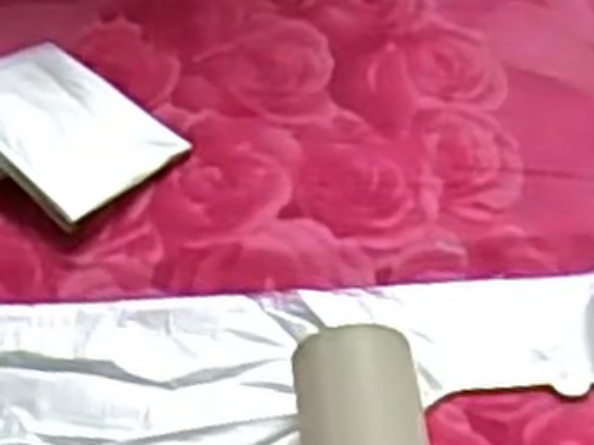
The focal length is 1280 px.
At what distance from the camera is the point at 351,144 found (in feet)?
1.64

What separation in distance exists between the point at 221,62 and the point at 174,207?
0.263 ft

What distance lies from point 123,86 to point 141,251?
0.08 metres

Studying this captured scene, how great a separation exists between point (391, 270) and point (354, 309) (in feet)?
0.07

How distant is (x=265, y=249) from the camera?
0.47m

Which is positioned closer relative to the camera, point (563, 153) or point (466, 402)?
point (466, 402)

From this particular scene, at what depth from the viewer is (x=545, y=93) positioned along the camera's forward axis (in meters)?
0.52

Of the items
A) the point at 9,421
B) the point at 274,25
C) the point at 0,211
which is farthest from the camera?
the point at 274,25

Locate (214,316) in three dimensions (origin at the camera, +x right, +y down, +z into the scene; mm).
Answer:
(-29, 33, 453)

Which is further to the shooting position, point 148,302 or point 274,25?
point 274,25

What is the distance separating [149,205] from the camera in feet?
1.56

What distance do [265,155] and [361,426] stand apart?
0.14m

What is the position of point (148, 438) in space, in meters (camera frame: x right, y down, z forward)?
(-0.050, 0.072, 0.426)

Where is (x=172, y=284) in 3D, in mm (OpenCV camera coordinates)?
(-45, 22, 459)

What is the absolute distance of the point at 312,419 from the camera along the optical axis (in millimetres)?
403

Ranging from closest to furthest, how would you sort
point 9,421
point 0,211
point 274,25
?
point 9,421 < point 0,211 < point 274,25

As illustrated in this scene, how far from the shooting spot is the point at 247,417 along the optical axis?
43.2cm

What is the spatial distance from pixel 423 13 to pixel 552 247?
12.6 cm

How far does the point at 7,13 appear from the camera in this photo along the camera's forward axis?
0.53 meters

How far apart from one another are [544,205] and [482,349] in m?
0.07

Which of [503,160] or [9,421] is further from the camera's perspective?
[503,160]

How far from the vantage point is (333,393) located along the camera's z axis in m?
0.41

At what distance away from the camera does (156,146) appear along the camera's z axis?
0.49 m
